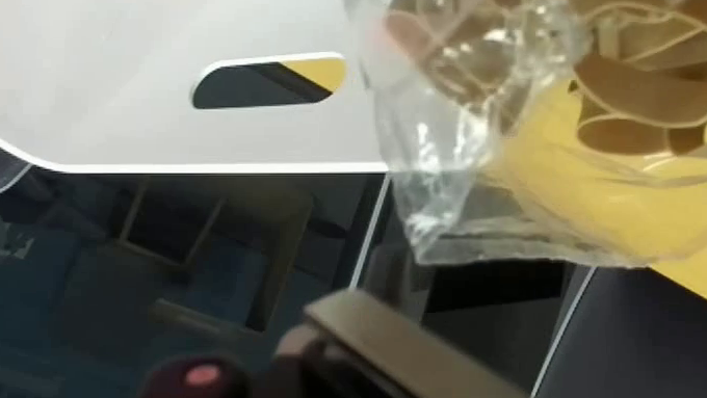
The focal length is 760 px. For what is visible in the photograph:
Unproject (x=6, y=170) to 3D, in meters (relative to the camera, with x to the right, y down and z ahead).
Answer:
(-0.246, -0.021, 0.596)

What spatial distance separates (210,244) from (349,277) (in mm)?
1409

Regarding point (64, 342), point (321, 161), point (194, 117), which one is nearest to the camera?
point (321, 161)

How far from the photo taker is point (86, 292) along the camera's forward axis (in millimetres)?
3541

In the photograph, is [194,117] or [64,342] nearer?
[194,117]

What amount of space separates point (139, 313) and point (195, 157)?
3.36 meters

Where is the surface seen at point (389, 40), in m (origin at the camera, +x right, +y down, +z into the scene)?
(0.008, -0.035, 0.166)

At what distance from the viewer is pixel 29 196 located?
2562mm

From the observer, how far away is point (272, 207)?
139.46 inches

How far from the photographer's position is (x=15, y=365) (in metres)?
3.46

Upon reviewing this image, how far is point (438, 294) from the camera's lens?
354.4cm

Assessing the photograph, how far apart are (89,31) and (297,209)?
9.912ft

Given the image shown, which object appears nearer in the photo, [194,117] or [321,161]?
[321,161]

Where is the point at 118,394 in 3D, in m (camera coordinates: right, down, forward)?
(-1.010, 0.852, 3.587)

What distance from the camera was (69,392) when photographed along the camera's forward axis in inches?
139.05

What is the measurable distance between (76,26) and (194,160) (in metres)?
0.13

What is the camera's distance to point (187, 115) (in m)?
0.42

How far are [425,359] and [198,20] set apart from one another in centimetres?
38.3

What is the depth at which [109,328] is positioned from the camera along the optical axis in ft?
11.72

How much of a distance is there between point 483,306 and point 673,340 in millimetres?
2583

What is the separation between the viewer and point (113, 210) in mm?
3567

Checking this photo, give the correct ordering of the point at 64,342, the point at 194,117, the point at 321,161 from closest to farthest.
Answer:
the point at 321,161, the point at 194,117, the point at 64,342

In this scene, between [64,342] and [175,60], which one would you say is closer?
[175,60]
